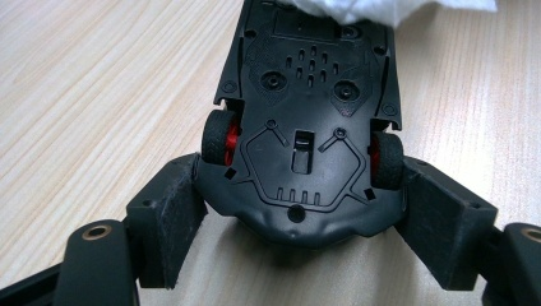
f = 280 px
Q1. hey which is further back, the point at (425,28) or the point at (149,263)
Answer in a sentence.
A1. I think the point at (425,28).

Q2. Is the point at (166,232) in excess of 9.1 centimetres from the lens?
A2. No.

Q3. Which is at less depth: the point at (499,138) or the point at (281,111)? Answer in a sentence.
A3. The point at (281,111) is closer.

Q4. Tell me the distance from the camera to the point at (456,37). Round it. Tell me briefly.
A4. Roughly 15 centimetres.

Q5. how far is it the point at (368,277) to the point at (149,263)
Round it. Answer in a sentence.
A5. They're about 7 centimetres apart.

